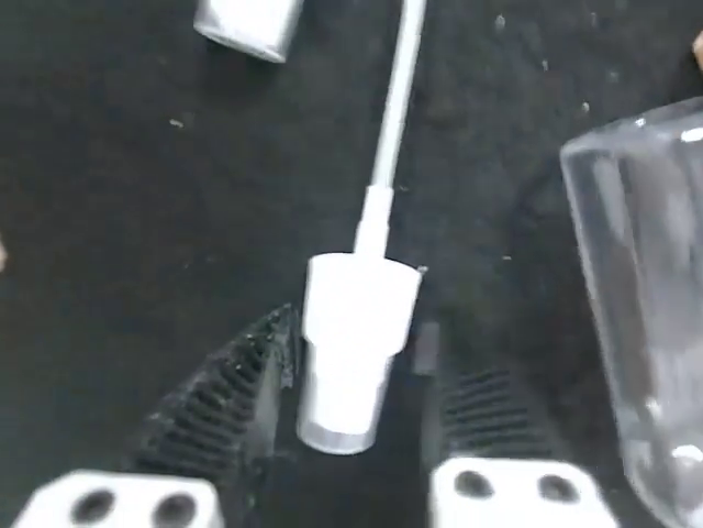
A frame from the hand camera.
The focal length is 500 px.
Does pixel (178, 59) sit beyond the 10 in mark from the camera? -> No.
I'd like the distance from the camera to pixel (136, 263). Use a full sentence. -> The range from the camera to pixel (136, 263) is 4.5 in.
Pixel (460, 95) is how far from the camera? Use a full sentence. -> The range from the camera to pixel (460, 95) is 4.2 in.
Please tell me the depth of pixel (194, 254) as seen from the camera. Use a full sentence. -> In camera coordinates, pixel (194, 254) has a depth of 4.4 in.
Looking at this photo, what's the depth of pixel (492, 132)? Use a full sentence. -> As far as I can tell, pixel (492, 132) is 4.3 in from the camera.
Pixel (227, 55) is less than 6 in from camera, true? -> Yes.
